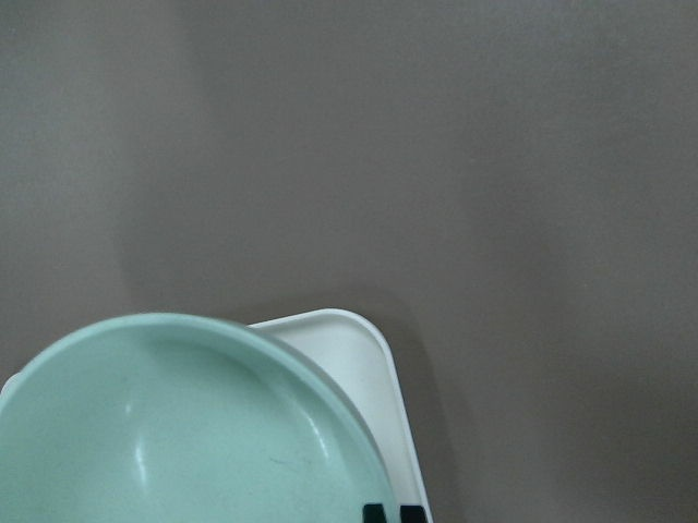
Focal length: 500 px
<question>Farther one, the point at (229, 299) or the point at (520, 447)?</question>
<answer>The point at (229, 299).</answer>
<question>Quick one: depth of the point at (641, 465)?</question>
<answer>9.8 in.</answer>
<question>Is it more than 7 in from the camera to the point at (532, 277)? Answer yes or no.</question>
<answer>Yes.</answer>
